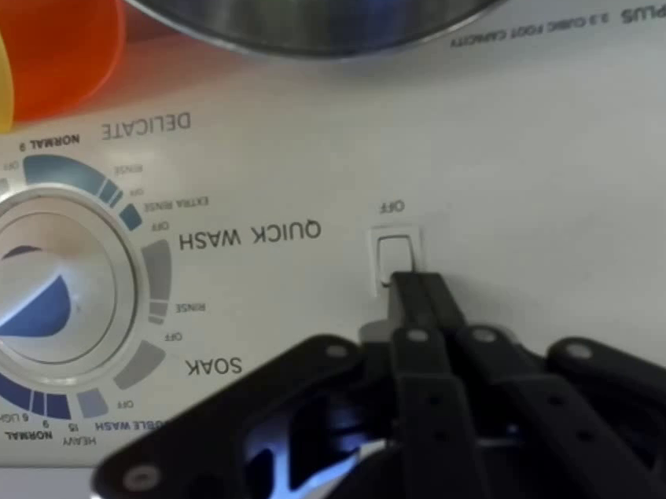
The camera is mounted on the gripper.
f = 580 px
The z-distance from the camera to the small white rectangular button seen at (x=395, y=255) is 18 centimetres.
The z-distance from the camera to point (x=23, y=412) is 20 centimetres.
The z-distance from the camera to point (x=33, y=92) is 19 centimetres.
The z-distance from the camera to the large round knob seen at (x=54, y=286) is 17 centimetres.
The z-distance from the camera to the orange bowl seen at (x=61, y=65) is 19 centimetres.
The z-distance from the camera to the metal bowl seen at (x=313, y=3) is 14 centimetres.
